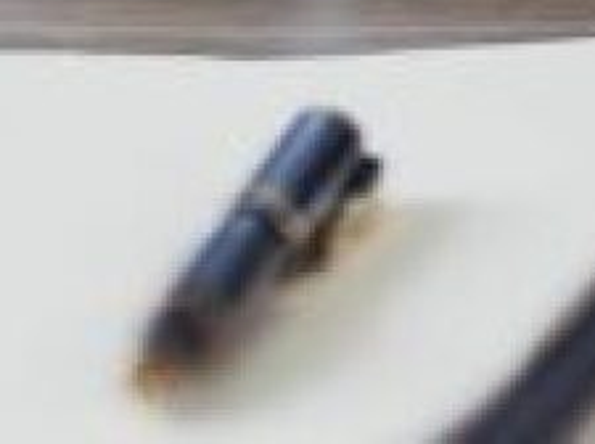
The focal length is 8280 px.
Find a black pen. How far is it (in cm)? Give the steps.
Position in the image: (257, 244)
Edge pixels: (141, 387), (355, 125)
Span in pixels = √((355 − 141)² + (387 − 125)²) = 338 px
Real span ≈ 6.1 cm
Depth = focal length × real span ÷ span in pixels = 8280 × 6.1 ÷ 338 = 149.4 cm
